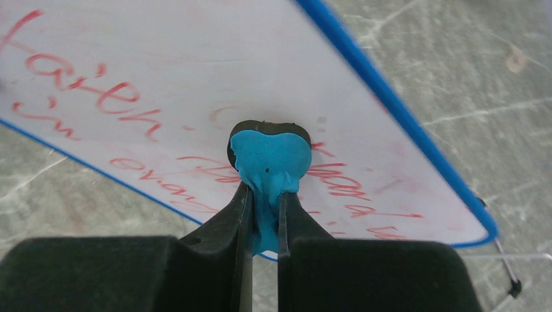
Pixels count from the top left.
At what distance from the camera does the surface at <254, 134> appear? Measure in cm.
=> 12.6 cm.
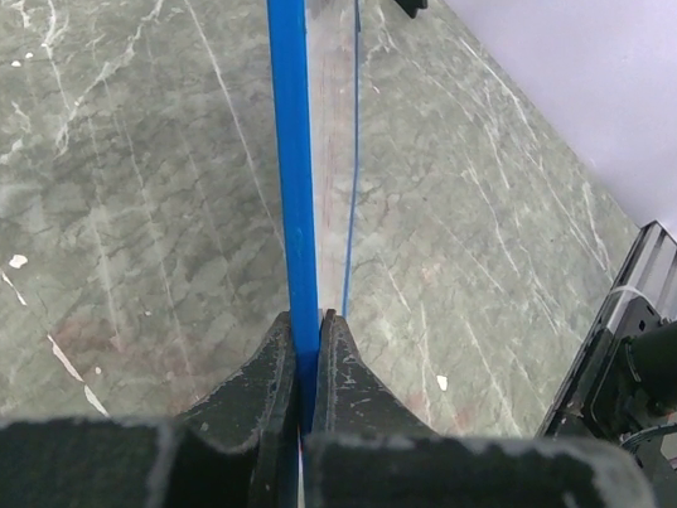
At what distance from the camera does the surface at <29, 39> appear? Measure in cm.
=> 30.5 cm.
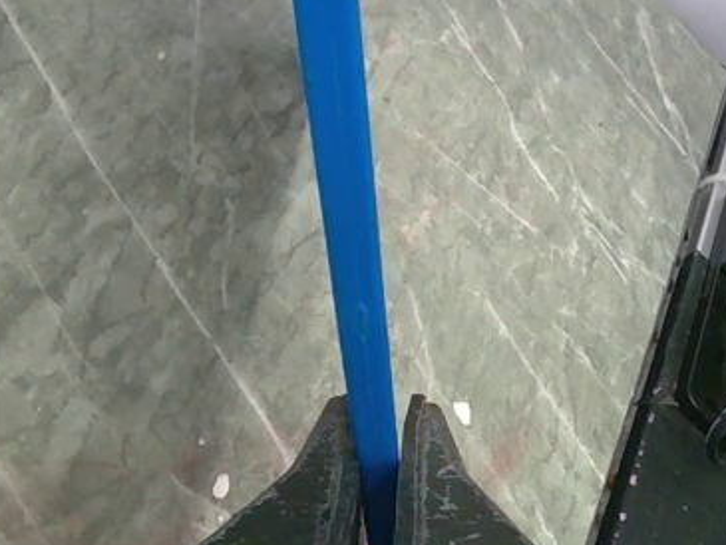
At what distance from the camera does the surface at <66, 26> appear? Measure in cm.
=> 32.8 cm.
